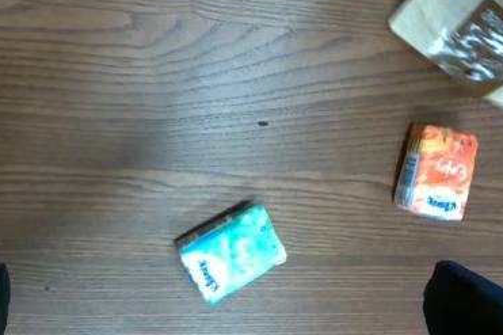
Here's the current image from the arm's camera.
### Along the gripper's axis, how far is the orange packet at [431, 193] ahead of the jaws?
0.235 m

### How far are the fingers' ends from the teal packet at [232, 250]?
0.255 m

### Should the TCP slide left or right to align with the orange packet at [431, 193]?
Right

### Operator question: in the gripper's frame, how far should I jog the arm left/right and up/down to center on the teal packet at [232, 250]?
0.015 m to the right, then 0.165 m down

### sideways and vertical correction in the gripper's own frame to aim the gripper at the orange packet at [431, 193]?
0.184 m to the right, then 0.141 m down

